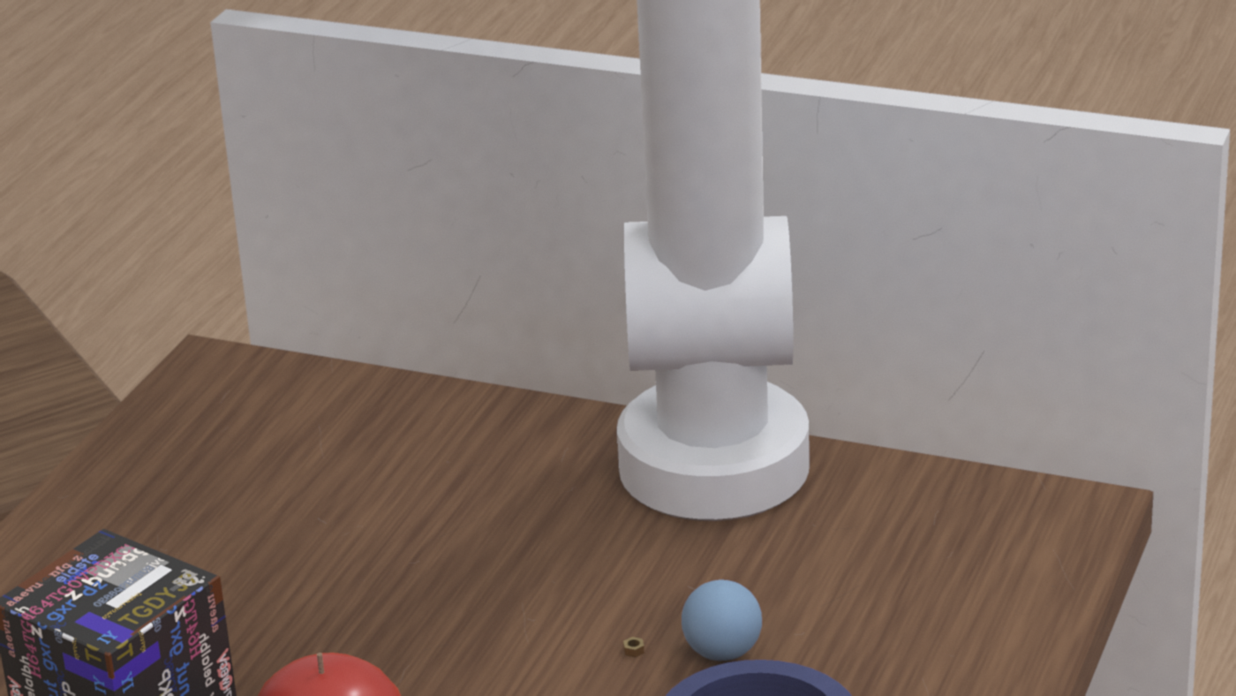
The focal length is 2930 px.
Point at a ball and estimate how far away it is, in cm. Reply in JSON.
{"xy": [721, 620], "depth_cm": 142.9}
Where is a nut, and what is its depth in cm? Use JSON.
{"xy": [633, 646], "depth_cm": 146.6}
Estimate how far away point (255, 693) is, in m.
1.45
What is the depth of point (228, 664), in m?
1.36
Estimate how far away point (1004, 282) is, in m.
1.64
